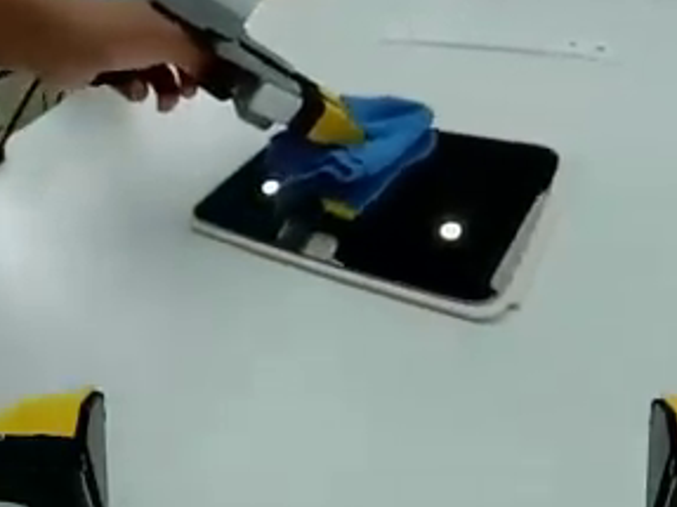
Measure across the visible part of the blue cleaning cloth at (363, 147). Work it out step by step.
Physical size ≈ 12.7 cm
Endpoints: (280, 195), (427, 111)
Size in the image = √((427 − 280)² + (195 − 111)²) = 169 px
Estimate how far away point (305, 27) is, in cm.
74.3
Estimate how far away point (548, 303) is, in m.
0.232
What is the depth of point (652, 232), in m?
0.255
